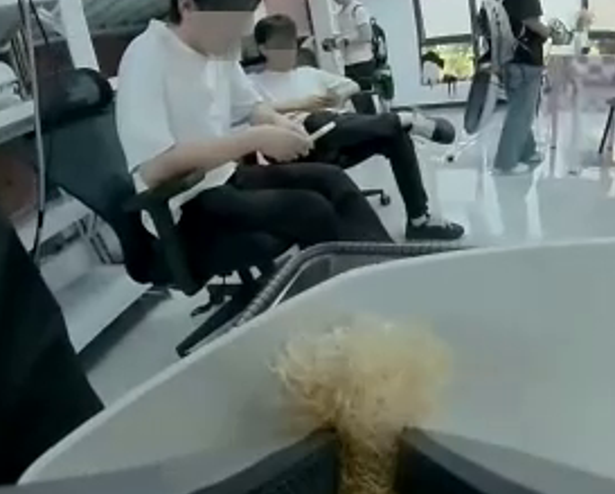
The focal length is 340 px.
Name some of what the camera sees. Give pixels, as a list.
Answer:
- straw-coloured bristle tuft (363, 375)

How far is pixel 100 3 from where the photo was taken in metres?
1.335

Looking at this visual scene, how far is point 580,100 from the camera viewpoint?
66.76 inches

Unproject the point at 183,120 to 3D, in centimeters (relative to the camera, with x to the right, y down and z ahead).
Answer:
(-33.4, -33.3, 88.2)

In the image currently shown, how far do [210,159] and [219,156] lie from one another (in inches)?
0.87

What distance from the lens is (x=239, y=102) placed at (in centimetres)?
113.2

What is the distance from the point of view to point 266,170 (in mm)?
1132

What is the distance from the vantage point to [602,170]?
192.5 centimetres

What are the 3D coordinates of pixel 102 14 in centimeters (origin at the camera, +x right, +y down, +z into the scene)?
(-108.8, -118.2, 149.5)

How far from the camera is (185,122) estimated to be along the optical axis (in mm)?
890

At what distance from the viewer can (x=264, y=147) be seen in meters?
0.851

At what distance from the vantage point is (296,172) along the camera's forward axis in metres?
1.114
